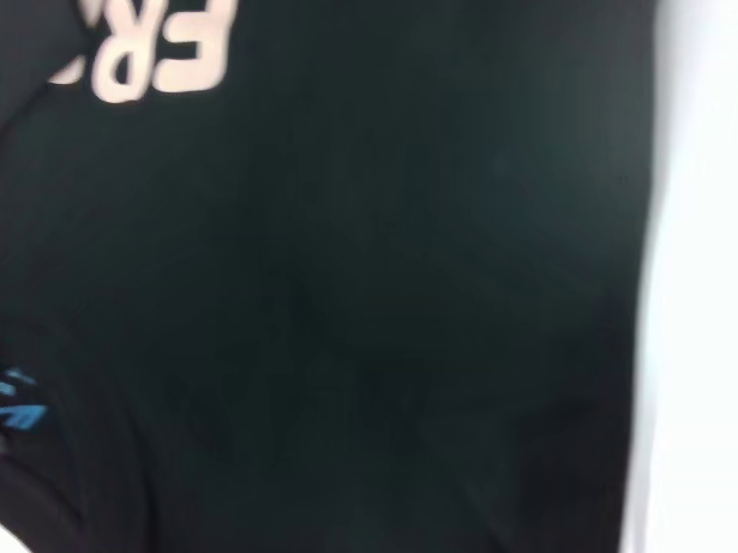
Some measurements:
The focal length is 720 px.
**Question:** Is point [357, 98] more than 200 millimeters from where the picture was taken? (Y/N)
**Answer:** Y

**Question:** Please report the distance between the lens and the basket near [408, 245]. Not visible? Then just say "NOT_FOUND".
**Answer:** NOT_FOUND

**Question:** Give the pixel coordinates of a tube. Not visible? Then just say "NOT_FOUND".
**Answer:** NOT_FOUND

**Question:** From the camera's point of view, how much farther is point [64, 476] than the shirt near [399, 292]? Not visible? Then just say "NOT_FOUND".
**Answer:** 56 millimeters

